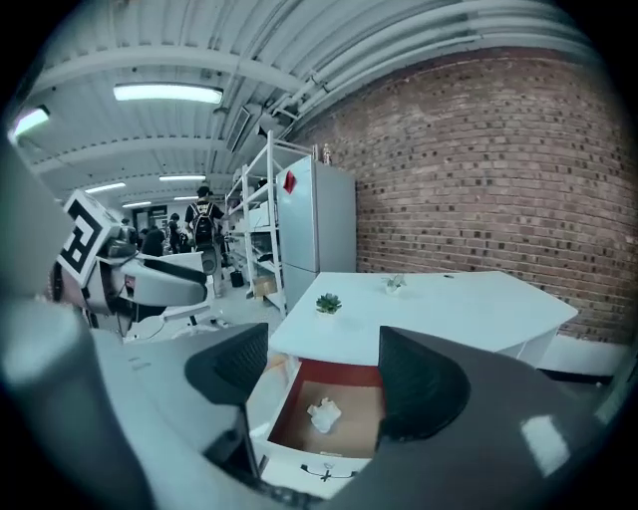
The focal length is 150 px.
Question: depth of the spot at column 311, row 127 relative to the spot at column 357, row 207, how much more
Give it in meters. Round it. Answer in JSON.
Answer: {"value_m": 0.3}

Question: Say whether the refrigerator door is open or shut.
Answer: The refrigerator door is shut.

Question: How far off is the white desk at pixel column 439, row 304 from the spot at column 285, row 252? Give it in meters. Round it. Answer in JSON.
Answer: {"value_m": 1.2}

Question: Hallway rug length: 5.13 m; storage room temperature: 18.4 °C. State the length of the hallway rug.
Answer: 5.13 m

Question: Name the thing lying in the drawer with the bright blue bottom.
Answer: The drawer's bottom is brown, not blue; a crumpled white item is in it.

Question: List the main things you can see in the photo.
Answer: A white desk with two small plants, a drawer with a crumpled white item in it, a refrigerator, metal shelves, a brick wall, ceiling lights and some people.

